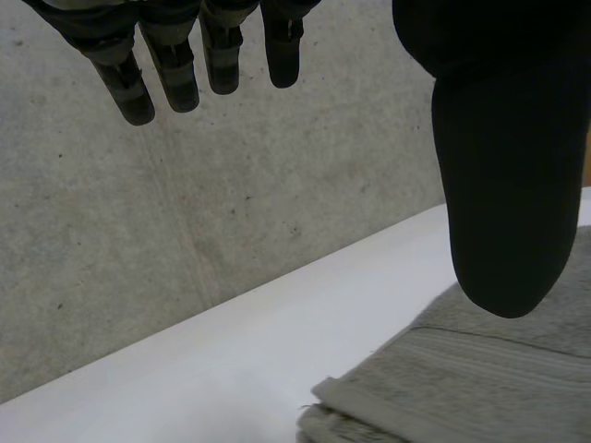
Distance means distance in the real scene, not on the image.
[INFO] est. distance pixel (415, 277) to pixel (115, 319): 46.5 cm
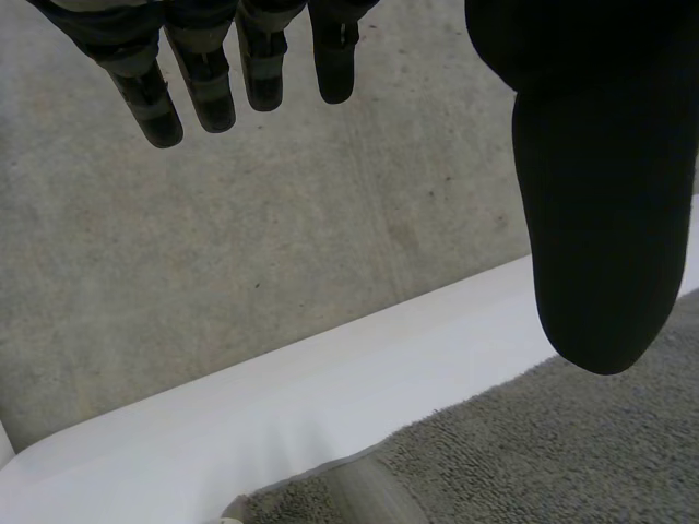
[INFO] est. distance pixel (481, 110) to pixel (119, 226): 58.2 cm
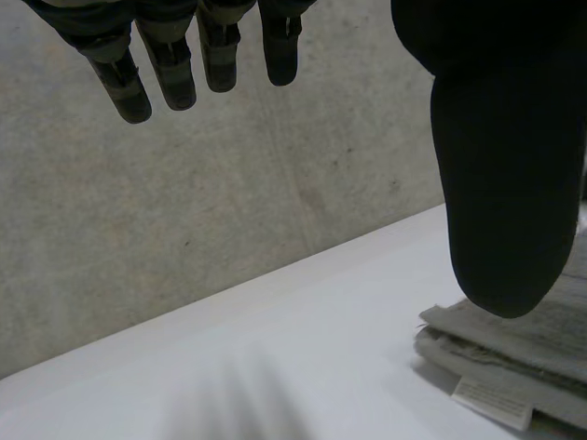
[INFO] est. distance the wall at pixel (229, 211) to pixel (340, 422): 45.2 cm
